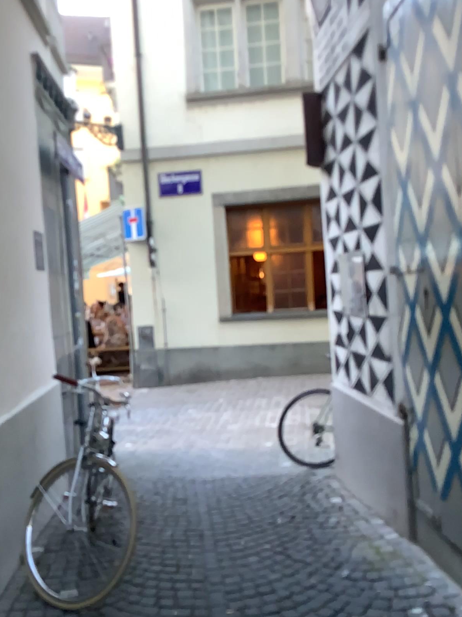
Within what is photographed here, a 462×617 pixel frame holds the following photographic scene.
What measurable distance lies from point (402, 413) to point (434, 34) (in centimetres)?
184

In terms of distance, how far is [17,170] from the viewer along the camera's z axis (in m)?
3.90

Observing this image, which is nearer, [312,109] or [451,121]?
[451,121]

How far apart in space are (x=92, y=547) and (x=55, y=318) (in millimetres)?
2384

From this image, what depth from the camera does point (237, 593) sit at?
289cm

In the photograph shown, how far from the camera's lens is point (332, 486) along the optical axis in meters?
4.45

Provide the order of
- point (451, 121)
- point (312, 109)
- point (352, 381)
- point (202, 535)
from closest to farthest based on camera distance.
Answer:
point (451, 121)
point (202, 535)
point (352, 381)
point (312, 109)

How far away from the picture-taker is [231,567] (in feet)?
10.4

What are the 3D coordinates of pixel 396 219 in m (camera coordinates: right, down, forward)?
(0.85, -0.46, 3.20)

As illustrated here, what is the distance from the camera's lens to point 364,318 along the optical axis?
3.87 m

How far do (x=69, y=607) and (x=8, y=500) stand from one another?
726mm

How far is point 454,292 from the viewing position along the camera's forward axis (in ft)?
8.45

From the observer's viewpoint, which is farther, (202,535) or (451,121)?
(202,535)

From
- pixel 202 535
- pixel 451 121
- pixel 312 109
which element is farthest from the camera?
pixel 312 109

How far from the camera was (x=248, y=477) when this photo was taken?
479 cm

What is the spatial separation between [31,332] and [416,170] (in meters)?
2.63

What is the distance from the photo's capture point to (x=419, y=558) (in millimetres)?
3038

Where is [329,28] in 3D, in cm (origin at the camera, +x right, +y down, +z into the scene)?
(66, -188, 417)

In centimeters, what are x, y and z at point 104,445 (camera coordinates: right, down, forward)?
(-66, 72, 317)

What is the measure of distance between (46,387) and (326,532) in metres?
2.18

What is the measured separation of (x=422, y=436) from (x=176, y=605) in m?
1.41

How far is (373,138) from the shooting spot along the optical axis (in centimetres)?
343
